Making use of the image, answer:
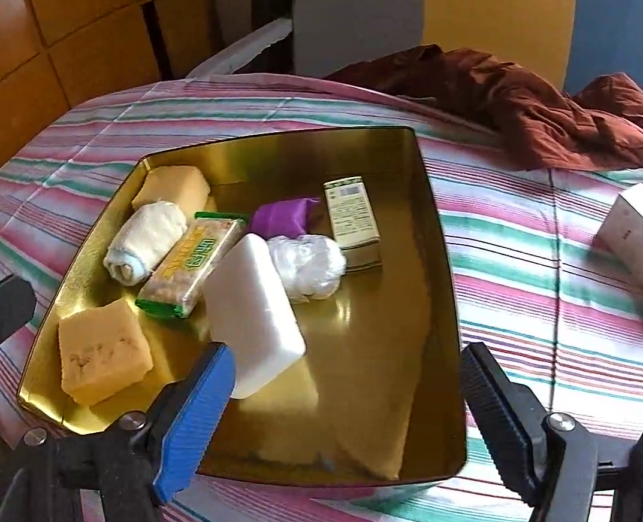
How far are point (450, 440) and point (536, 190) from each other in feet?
0.864

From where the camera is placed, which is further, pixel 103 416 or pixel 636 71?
pixel 636 71

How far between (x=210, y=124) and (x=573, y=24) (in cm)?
84.6

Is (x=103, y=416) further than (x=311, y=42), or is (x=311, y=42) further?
(x=311, y=42)

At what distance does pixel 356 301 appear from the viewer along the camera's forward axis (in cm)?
26.4

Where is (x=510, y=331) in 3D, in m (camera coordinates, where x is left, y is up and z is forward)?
(-0.129, -0.050, 0.228)

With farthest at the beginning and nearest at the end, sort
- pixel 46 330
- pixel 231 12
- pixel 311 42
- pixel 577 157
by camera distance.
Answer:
1. pixel 231 12
2. pixel 311 42
3. pixel 577 157
4. pixel 46 330

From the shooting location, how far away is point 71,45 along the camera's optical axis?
0.728m

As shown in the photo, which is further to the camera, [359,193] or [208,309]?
[359,193]

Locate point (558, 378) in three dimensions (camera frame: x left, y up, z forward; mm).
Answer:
(-155, -80, 199)

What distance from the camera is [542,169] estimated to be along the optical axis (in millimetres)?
337

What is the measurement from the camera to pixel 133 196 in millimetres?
335

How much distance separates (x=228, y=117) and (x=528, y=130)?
1.275 ft

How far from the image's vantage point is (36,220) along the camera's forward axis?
405 mm

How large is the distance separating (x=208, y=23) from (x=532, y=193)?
139.8cm

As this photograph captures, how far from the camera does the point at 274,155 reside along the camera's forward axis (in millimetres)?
343

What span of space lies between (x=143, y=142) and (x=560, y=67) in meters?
0.917

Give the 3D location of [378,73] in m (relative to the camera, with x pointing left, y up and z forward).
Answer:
(-0.100, 0.342, 0.606)

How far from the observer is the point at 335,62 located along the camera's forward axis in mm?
933

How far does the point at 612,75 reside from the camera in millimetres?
463

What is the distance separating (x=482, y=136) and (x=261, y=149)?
0.247m

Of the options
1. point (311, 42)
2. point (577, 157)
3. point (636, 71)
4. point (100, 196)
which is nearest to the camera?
point (577, 157)

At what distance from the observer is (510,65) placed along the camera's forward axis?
0.334m
